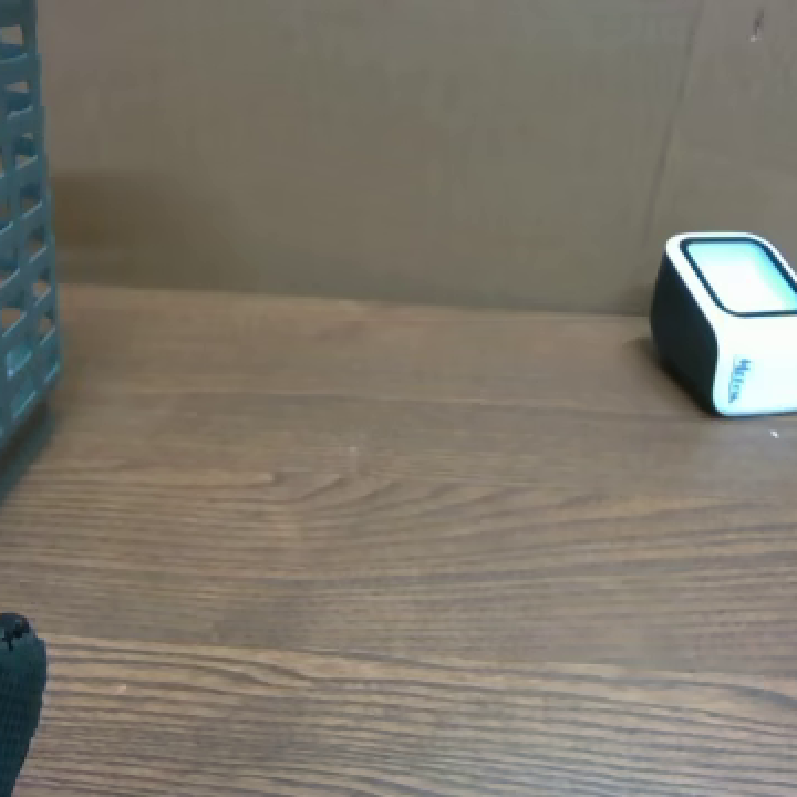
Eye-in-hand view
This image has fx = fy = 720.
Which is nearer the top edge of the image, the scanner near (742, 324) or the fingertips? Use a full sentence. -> The scanner near (742, 324) is closer to the top edge than the fingertips.
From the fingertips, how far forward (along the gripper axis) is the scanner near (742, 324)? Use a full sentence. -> Along the gripper's pointing direction, the scanner near (742, 324) lies ahead of the fingertips by 36.6 cm.
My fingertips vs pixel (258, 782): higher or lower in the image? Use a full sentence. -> In the image, the fingertips appear higher than pixel (258, 782).
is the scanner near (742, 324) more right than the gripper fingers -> yes
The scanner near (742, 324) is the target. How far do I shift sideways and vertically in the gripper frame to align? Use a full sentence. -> To line the gripper up with the scanner near (742, 324) in its own frame, it should move 21.2 cm right and 8.6 cm down.
